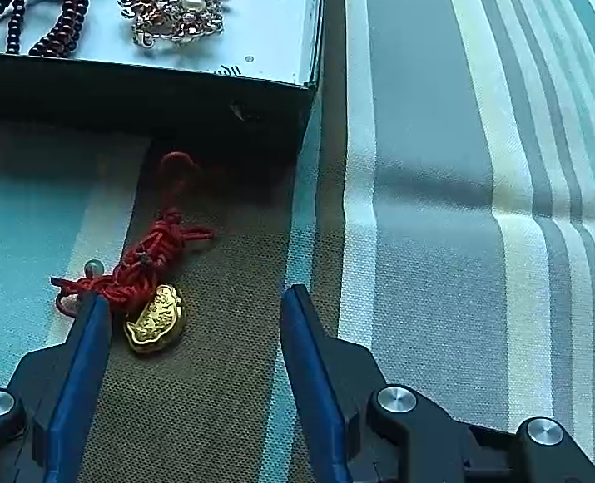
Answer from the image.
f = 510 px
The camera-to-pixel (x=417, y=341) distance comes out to 149 millimeters.
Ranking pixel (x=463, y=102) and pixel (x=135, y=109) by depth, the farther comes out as pixel (x=463, y=102).
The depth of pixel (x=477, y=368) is 148 millimeters.
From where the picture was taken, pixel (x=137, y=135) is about 168 millimeters away.
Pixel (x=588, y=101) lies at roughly 208 millimeters from the camera.
